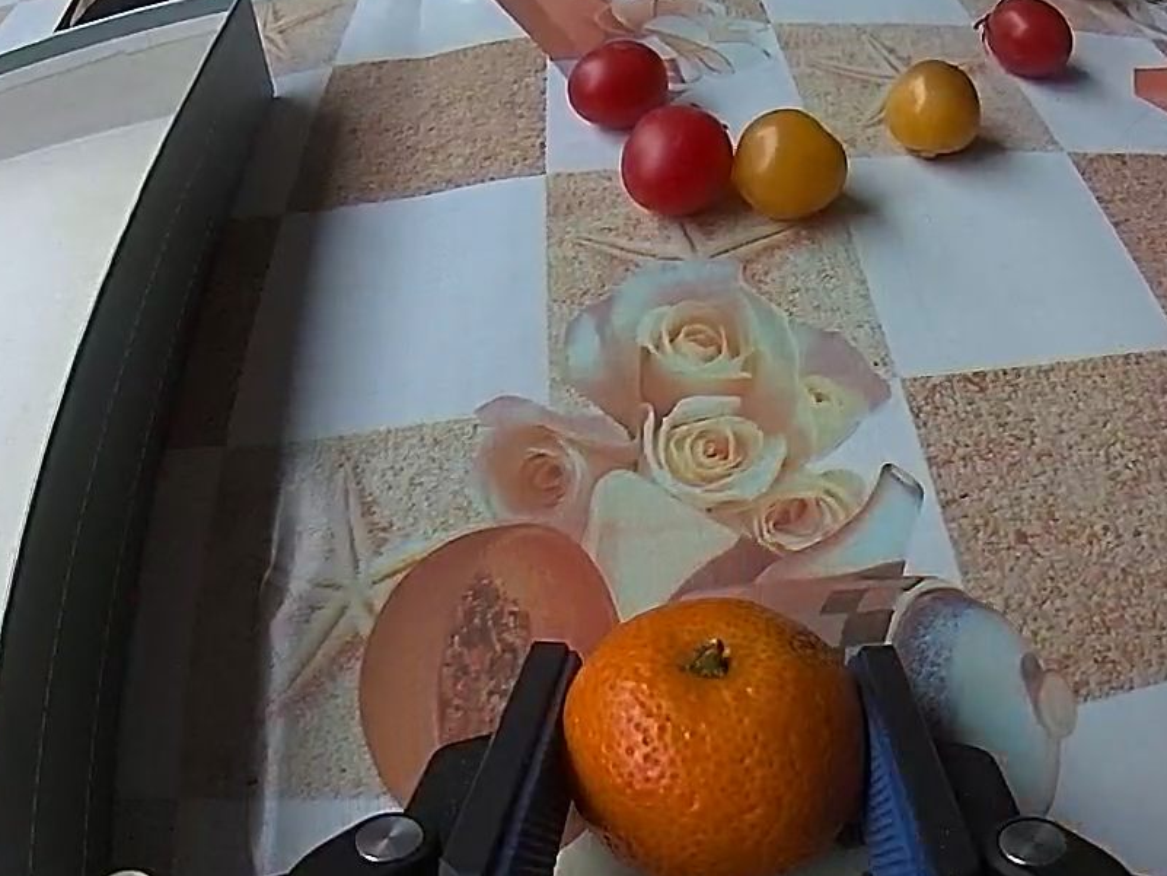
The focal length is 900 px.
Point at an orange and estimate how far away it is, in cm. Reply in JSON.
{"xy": [717, 751], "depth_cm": 9.1}
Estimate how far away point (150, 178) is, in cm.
14.1
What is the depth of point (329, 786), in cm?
11.7
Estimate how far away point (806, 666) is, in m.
0.101
